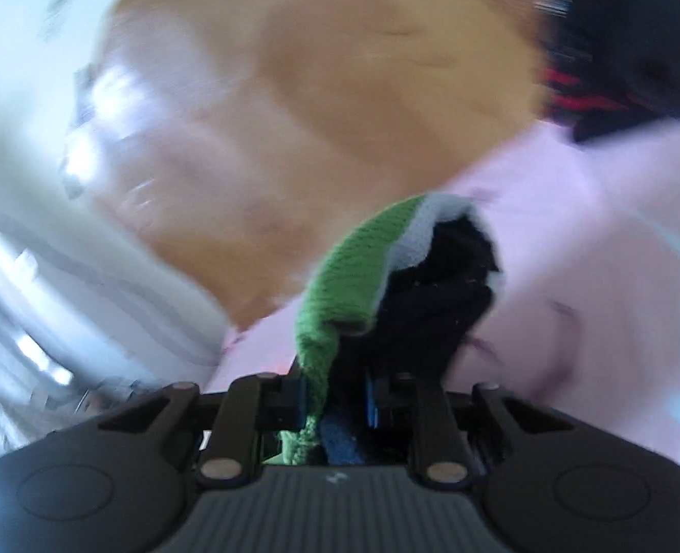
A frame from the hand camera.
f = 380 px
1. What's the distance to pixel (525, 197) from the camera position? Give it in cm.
33.1cm
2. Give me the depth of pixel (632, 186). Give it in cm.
21.5cm
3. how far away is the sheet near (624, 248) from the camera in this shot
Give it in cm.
19.6cm
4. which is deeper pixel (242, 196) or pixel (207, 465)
pixel (242, 196)
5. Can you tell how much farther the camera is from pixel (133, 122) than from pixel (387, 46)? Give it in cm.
6.5cm
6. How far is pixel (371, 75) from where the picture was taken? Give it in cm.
43.4cm
